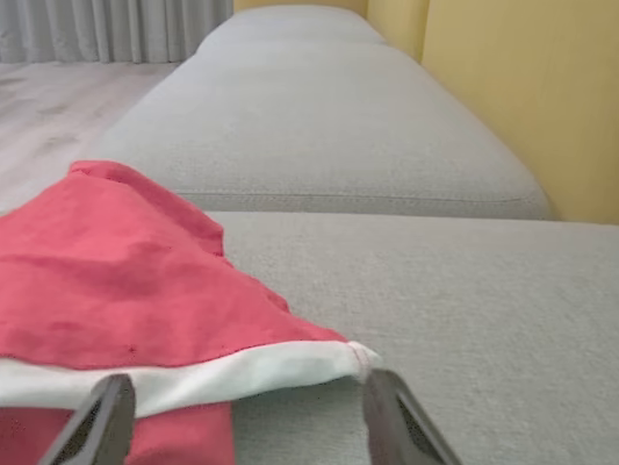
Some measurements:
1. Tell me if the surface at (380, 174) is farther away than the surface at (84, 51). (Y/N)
N
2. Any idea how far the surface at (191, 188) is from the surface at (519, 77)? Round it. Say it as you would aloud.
fifty centimetres
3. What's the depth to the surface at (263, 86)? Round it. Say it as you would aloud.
ninety-three centimetres
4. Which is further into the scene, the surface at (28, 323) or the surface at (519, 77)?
the surface at (519, 77)
